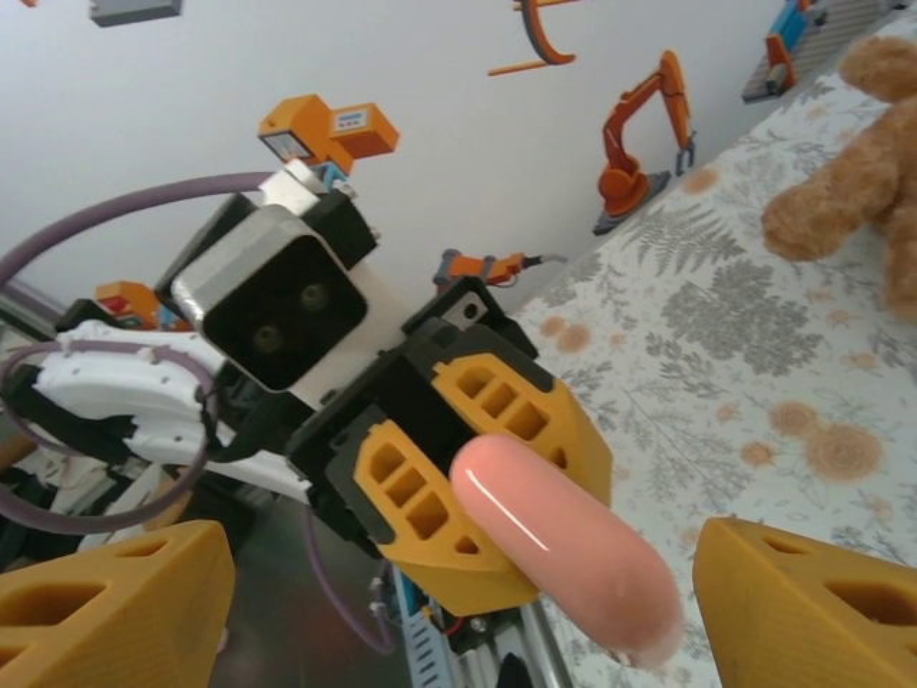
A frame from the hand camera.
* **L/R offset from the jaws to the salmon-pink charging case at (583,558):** 24 mm to the right.
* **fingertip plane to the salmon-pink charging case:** 12 mm.
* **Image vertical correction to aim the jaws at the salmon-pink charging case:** Down.
